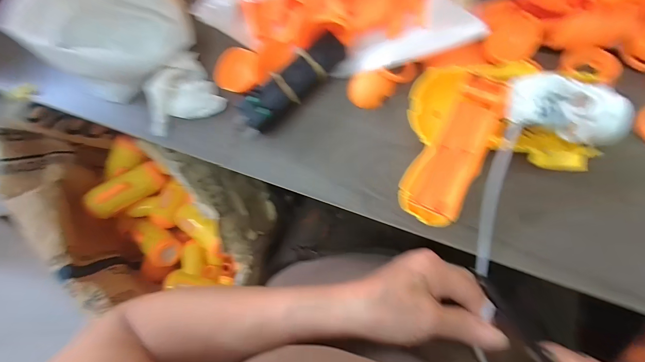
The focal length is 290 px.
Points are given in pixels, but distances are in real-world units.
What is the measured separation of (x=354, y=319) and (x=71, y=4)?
0.35 meters

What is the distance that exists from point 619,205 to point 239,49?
1.129 ft

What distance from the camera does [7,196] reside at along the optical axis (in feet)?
1.55

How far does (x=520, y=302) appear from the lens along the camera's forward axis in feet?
1.08

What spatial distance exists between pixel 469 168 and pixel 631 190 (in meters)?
0.13

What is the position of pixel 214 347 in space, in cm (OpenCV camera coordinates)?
(-8.1, 12.5, 21.7)

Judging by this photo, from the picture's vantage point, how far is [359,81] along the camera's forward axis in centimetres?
26.1

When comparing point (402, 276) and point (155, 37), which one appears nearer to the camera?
point (402, 276)

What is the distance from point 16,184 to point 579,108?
2.453 feet

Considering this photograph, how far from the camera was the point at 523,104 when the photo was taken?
0.21 meters

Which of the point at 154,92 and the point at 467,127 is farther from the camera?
the point at 154,92

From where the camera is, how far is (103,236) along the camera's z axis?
600 mm

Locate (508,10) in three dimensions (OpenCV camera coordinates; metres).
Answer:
(0.150, -0.138, 0.233)

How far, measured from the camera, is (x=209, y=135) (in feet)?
0.93

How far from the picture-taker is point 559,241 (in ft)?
0.76

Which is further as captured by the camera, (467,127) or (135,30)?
(135,30)

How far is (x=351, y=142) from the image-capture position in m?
0.27

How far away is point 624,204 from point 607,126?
7.8 cm

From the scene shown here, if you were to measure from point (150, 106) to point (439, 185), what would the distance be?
27.6 centimetres

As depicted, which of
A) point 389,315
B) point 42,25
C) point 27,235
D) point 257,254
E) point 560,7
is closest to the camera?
point 389,315

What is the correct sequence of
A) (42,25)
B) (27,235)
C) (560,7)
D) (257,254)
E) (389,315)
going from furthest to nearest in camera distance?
(27,235)
(257,254)
(42,25)
(560,7)
(389,315)

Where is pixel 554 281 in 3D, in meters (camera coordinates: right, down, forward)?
(0.182, 0.079, 0.226)

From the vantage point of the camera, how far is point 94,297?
0.43 meters
